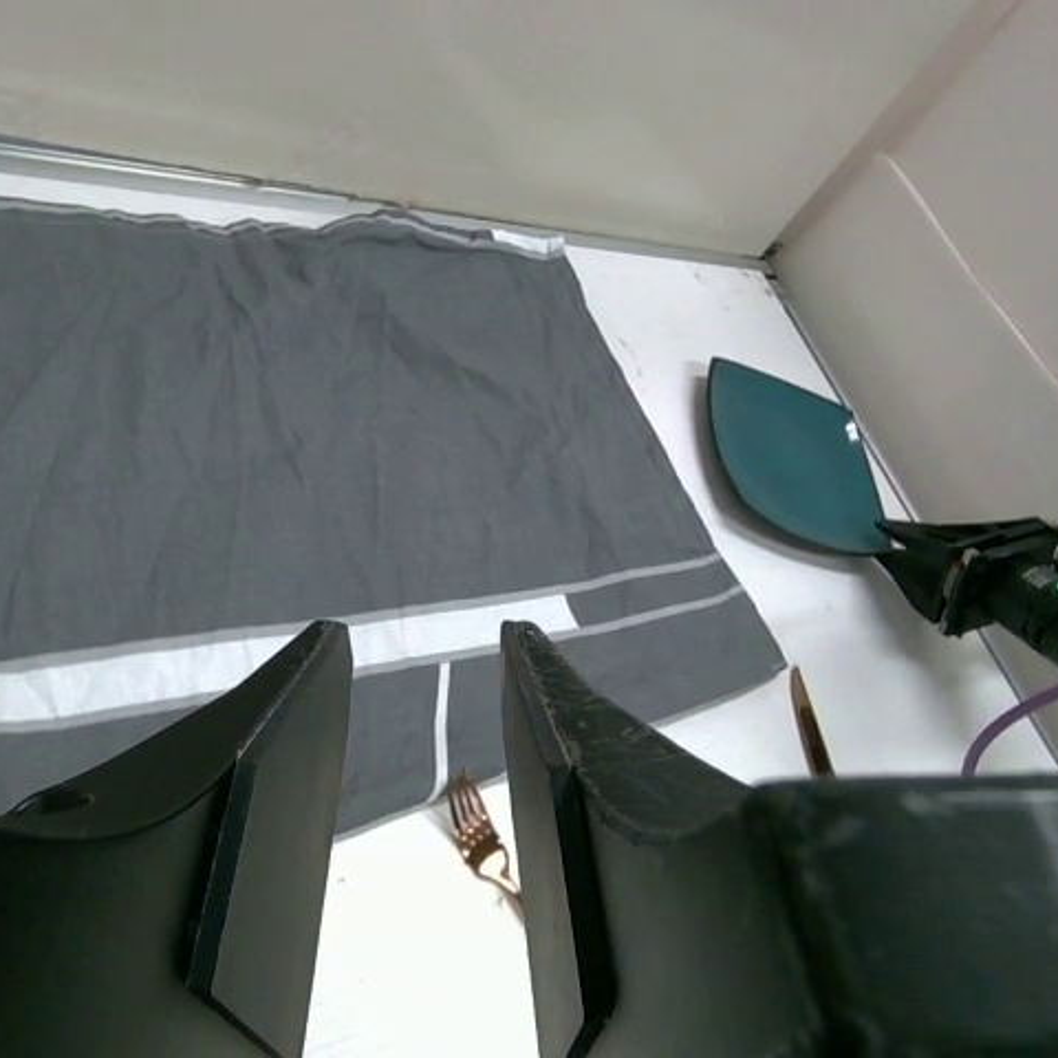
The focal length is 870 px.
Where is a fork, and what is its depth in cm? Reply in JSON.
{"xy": [479, 843], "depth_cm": 46.2}
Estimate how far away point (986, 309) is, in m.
0.804
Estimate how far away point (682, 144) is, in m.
0.792
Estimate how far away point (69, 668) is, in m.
0.415
